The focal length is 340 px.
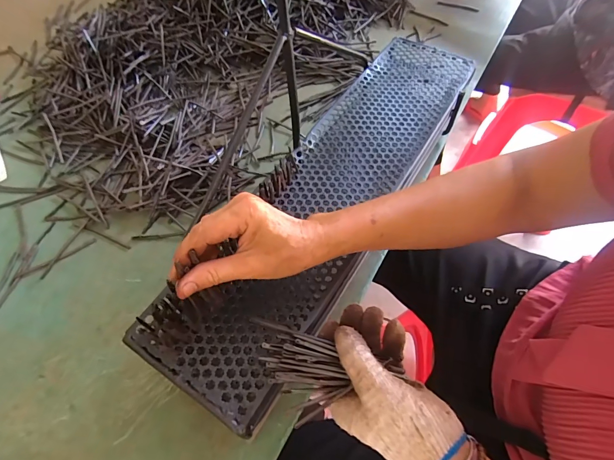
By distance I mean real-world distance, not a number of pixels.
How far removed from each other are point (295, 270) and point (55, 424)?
0.31 m

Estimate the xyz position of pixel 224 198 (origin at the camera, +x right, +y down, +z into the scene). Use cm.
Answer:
(-12.1, -4.6, 50.6)

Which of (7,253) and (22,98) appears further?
(22,98)

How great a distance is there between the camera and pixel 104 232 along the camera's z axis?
47.9 centimetres

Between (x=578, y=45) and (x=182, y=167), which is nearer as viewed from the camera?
(x=182, y=167)

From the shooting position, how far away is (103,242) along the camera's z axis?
0.47 m

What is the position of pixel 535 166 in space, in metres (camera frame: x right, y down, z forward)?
(0.207, -0.058, 0.312)

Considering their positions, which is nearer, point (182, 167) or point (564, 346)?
point (564, 346)

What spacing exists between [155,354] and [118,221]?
0.25 m

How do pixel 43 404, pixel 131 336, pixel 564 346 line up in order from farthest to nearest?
pixel 43 404, pixel 131 336, pixel 564 346

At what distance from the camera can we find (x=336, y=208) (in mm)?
402

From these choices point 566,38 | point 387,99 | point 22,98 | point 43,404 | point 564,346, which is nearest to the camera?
point 564,346

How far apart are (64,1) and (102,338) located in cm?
83.2

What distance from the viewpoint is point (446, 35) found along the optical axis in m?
0.77

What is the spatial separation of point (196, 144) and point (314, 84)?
0.26 meters

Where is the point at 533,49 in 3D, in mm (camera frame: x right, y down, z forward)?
(543, -434, 827)

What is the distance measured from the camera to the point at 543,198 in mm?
312

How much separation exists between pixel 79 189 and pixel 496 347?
61.1 centimetres

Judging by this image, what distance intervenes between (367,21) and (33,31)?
2.359 feet

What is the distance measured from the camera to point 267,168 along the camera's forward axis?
1.779 ft

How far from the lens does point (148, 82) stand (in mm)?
631

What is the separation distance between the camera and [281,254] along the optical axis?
279mm

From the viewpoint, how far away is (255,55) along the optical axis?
67.6 centimetres
